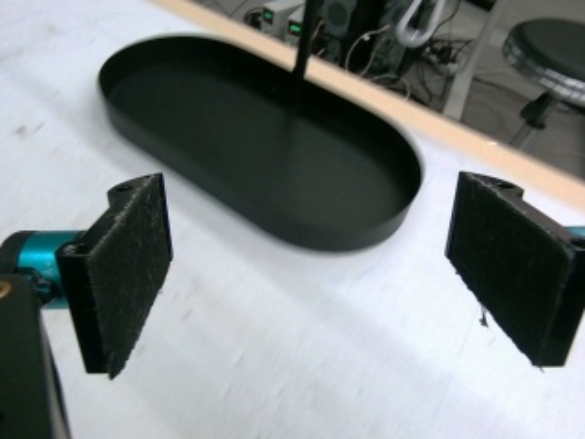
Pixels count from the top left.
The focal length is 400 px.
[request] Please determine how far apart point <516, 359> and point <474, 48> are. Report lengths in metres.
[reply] Approximately 1.639 metres
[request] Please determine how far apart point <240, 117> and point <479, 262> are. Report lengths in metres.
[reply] Approximately 0.300 metres
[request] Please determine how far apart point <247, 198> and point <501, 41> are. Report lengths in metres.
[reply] Approximately 2.113 metres
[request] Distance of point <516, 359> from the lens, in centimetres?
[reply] Approximately 24.7 centimetres
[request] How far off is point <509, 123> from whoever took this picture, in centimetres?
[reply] Approximately 157.6 centimetres
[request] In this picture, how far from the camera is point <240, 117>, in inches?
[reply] Approximately 14.4 inches
